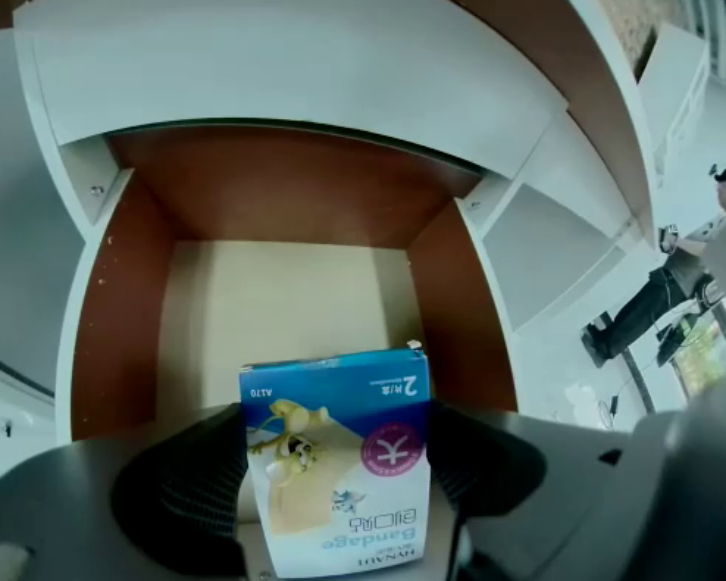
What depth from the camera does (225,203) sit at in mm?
168

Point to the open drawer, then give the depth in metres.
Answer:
(272,312), 0.207 metres

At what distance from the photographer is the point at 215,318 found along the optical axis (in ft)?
0.603

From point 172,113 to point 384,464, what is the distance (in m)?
0.193

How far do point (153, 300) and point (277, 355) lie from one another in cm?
12.1

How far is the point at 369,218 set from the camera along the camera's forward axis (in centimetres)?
22.6

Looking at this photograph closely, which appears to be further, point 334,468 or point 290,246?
point 290,246

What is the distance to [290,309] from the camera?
21.5 centimetres

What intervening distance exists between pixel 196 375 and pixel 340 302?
0.526 ft

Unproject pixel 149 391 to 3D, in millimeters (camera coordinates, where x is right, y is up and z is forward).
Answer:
(-173, -84, 123)

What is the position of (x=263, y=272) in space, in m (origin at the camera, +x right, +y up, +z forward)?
(-0.104, 0.019, 0.219)

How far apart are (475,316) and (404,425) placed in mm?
136

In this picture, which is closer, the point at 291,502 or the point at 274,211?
the point at 291,502

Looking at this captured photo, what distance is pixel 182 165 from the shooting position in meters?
0.117

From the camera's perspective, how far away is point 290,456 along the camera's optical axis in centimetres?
8.3

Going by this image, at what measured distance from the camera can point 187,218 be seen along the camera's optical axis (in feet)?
0.543

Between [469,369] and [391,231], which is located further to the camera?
[391,231]

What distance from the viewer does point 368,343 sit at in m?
0.230
